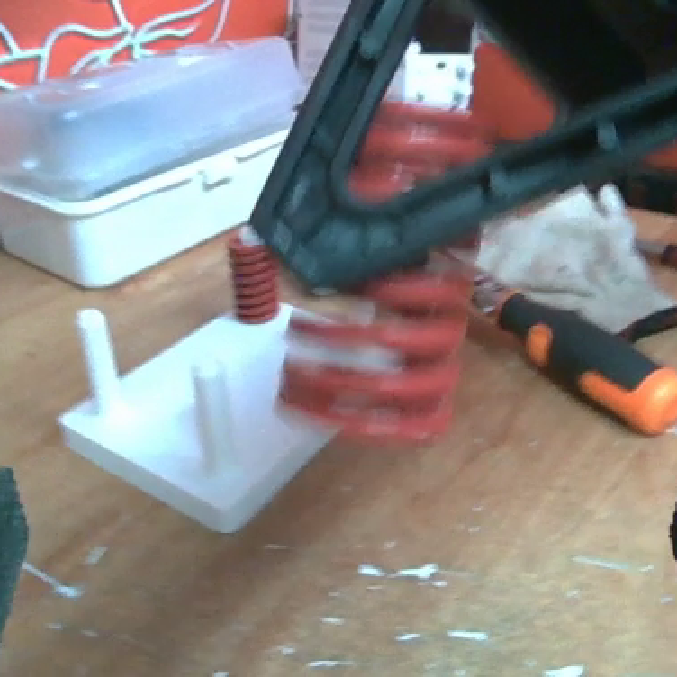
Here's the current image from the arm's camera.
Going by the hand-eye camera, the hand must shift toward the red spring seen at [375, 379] up.
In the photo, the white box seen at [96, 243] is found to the left of the gripper.
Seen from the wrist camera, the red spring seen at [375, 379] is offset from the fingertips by 4 millimetres to the right.
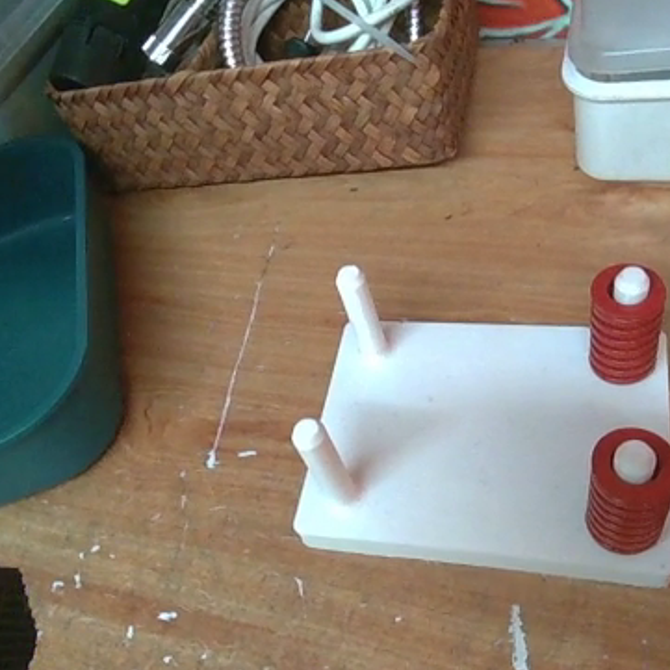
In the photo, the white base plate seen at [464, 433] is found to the right of the gripper.
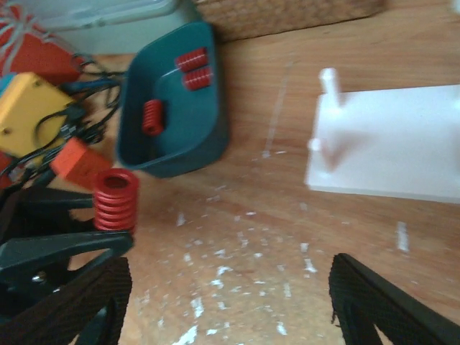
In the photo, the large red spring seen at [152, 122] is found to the left of the gripper.
